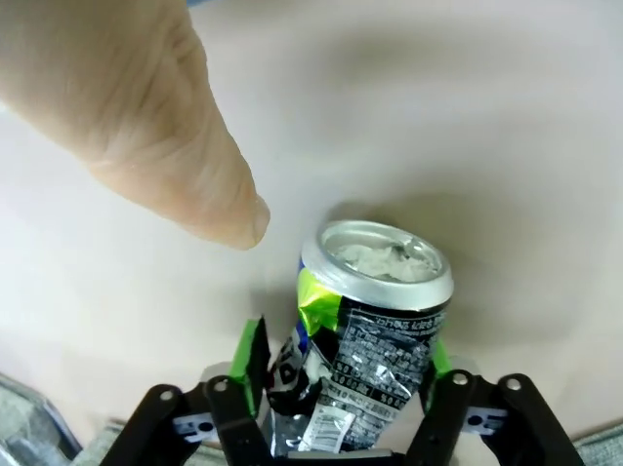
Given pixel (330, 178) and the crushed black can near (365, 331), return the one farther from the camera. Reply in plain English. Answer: Comparing how far pixel (330, 178) and the crushed black can near (365, 331) are from the camera, the farther is pixel (330, 178).
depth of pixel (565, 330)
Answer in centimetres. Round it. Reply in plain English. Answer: From where the picture was taken, pixel (565, 330) is about 13 centimetres away.
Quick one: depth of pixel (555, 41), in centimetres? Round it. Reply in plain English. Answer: Pixel (555, 41) appears at a camera distance of 10 centimetres.
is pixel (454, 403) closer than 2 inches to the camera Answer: Nope
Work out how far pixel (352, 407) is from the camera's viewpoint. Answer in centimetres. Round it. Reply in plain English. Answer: The camera sees pixel (352, 407) at a depth of 11 centimetres.
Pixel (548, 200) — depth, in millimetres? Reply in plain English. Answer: The camera sees pixel (548, 200) at a depth of 118 millimetres.
